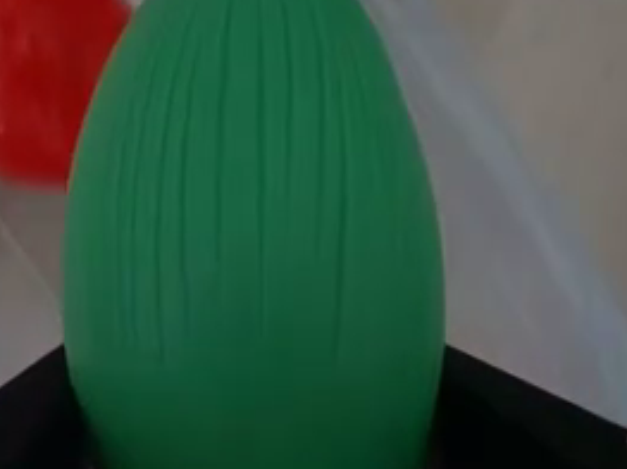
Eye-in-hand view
**is the green ribbed oval toy at (249, 267) further away than 8 inches from cam**
no

**depth from camera for the spot at (172, 179)
Roughly is fine. Reply in plain English.**
I'd say 3 inches.

**Estimate, in the real 3D scene, the distance from the green ribbed oval toy at (249, 267) to the spot at (427, 367). Roughly is fine. Reply in plain English.**
I'd say 1 inch.

**How far away does the spot at (251, 63) sit from the point where this was shot? Roughly is fine. Reply in plain English.**
Its depth is about 3 inches.

**Distance from the spot at (172, 179) to the spot at (551, 403)? Roughly is fine. Reply in plain English.**
That's roughly 2 inches.

**Tell me the distance between the camera and the spot at (313, 248). Roughly is fine. Reply in plain English.**
The spot at (313, 248) sits about 3 inches away.

